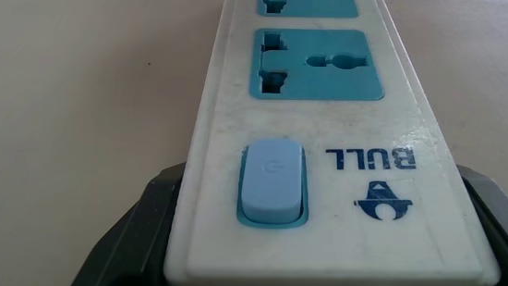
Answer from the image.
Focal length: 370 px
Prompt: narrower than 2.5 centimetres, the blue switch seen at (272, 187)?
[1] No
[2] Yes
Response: 2

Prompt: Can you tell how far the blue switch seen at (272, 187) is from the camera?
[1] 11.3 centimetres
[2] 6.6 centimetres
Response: 2

